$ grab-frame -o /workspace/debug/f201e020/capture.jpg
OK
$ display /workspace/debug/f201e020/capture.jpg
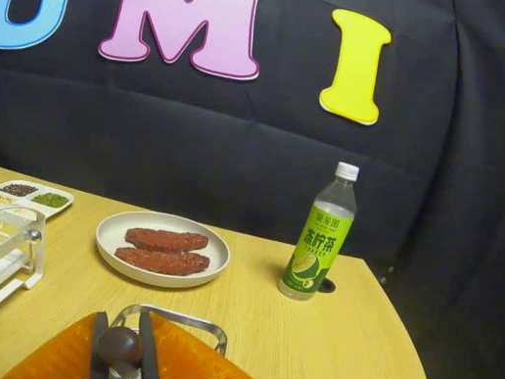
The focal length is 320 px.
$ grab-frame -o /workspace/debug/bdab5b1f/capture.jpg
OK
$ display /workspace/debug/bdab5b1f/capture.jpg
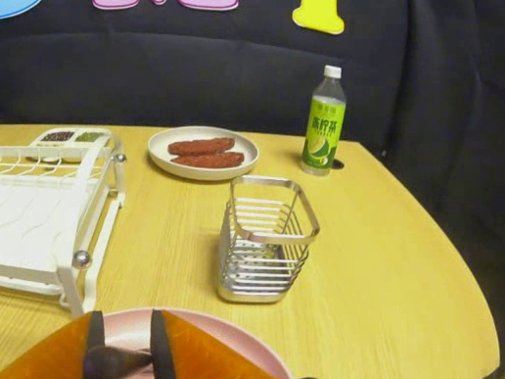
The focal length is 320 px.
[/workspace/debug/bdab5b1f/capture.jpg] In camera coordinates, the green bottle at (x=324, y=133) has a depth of 0.551 m.
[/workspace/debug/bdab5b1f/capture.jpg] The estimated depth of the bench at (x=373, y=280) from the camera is 0.356 m.
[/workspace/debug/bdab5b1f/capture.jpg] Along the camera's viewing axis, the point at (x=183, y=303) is 0.282 m out.
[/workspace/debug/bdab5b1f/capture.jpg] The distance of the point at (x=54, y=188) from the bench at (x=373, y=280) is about 0.452 m.
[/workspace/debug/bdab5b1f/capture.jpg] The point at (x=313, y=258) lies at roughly 0.376 m from the camera.
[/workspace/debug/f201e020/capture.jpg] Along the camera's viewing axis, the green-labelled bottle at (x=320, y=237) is 0.414 m out.
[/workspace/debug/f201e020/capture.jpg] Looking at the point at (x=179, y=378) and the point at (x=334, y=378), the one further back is the point at (x=334, y=378).
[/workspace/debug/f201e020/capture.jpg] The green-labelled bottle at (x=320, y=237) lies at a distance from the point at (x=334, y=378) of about 0.204 m.
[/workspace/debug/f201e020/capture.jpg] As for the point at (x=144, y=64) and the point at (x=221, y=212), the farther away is the point at (x=221, y=212).
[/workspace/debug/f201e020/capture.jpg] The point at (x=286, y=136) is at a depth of 0.673 m.
